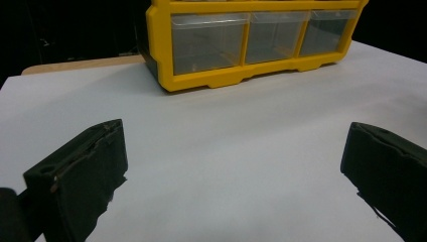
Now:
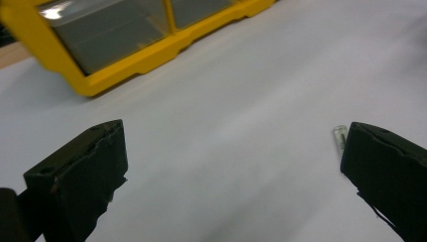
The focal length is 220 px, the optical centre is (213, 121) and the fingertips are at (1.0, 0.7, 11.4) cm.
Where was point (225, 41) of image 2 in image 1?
[279, 82]
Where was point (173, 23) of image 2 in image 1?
[244, 58]
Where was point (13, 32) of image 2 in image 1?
[149, 23]
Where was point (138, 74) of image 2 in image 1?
[207, 86]
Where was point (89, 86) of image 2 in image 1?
[172, 81]
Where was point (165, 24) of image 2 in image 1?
[237, 58]
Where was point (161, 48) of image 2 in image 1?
[231, 72]
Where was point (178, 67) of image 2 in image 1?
[238, 91]
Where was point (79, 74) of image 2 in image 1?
[171, 69]
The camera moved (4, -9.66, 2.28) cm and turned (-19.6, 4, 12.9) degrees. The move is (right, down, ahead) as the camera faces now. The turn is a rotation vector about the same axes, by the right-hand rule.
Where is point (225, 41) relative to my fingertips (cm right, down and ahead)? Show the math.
Match in image 1: (279, 82)
Lens distortion: small
Without the rotation = (279, 82) rotated by (19.6, -4, -12.9) degrees = (250, -17)
Shift in y = -17 - 41 = -58 px
Pixels from centre = -17 - 121 = -138 px
Depth = (focal length * move down - pixels from centre * move ahead) / shift = (220 * (-9.66) - (-138) * 2.28) / (-58) = (-2125.2 - (-314.64)) / (-58) = -1810.56 / (-58) = 31.2 cm
Right of the camera = (x - centre x) * depth / focal length = (225 - 213) * 31.2 / 220 = 1.7 cm
Down from the camera = (y - centre y) * depth / focal length = (41 - 121) * 31.2 / 220 = -11.3 cm
From the fingertips = (right, down, depth) - fingertips = (1.7, -11.3, 31.2) - (1.0, 0.7, 11.4) = (0.7, -12.0, 19.8) cm
Would the fingertips close on that exact spot? no
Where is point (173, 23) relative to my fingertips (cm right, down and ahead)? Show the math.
Match in image 1: (244, 58)
Lens distortion: small
Without the rotation = (244, 58) rotated by (19.6, -4, -12.9) degrees = (206, -40)
Shift in y = -40 - 23 = -63 px
Pixels from centre = -40 - 121 = -161 px
Depth = (focal length * move down - pixels from centre * move ahead) / shift = (220 * (-9.66) - (-161) * 2.28) / (-63) = (-2125.2 - (-367.08)) / (-63) = -1758.12 / (-63) = 27.9 cm
Right of the camera = (x - centre x) * depth / focal length = (173 - 213) * 27.9 / 220 = -5.1 cm
Down from the camera = (y - centre y) * depth / focal length = (23 - 121) * 27.9 / 220 = -12.4 cm
From the fingertips = (right, down, depth) - fingertips = (-5.1, -12.4, 27.9) - (1.0, 0.7, 11.4) = (-6.1, -13.1, 16.5) cm
Would the fingertips close on that exact spot? no
